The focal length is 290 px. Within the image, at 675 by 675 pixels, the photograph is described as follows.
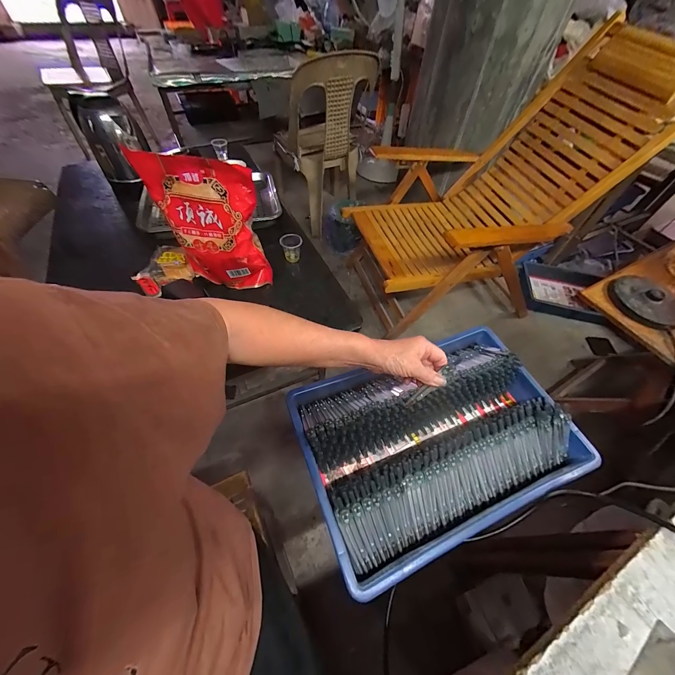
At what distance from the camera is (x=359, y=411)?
1.499 ft

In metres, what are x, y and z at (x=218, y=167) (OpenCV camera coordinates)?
(-0.182, -0.258, 0.444)

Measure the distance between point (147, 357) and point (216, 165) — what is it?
0.369m

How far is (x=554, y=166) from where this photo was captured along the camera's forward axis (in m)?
1.056

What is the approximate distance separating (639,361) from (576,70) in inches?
36.30

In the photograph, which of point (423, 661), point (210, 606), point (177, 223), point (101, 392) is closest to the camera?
point (101, 392)

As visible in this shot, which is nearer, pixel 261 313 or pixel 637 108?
pixel 261 313

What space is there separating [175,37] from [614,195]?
2168mm

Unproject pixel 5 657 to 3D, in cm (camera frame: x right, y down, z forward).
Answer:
(-14.6, 14.0, 12.9)

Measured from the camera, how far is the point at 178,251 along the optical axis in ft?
2.057

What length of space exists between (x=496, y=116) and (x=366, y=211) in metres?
0.586

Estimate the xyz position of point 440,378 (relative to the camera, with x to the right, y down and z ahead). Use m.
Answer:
(0.139, 0.056, 0.395)

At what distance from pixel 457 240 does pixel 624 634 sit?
0.723m

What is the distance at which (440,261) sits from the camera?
1090 millimetres

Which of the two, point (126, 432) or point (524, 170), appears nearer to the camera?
point (126, 432)

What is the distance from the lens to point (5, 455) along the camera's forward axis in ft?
0.436

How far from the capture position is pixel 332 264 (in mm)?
1526

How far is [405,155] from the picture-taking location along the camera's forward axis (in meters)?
1.071

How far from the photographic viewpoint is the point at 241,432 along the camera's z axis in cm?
95.2

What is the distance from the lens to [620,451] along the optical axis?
912 mm

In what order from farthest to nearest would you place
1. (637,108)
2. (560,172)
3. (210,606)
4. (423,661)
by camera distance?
(560,172), (637,108), (423,661), (210,606)

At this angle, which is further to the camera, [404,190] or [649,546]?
[404,190]

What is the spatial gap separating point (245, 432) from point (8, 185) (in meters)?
1.145
